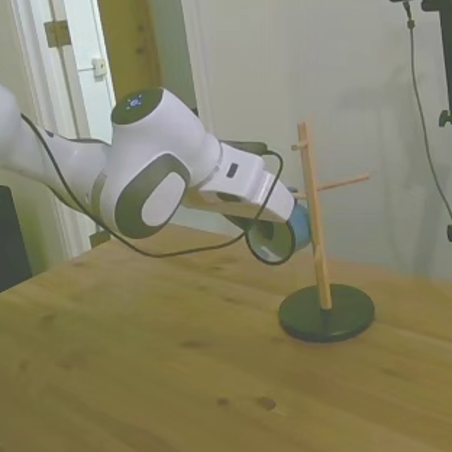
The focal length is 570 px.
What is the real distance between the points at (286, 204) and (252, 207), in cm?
4.6
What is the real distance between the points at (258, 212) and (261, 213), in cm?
0.5
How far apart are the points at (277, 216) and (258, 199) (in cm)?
4.5
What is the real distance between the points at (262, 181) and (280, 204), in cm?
4.1
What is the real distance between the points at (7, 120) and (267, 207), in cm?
35.0
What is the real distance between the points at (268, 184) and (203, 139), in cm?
10.8
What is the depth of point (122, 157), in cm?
66.0
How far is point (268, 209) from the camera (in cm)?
75.1
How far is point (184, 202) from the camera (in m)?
0.874
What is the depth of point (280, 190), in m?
0.764
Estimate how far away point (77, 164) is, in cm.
71.5
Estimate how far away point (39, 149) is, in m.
0.677
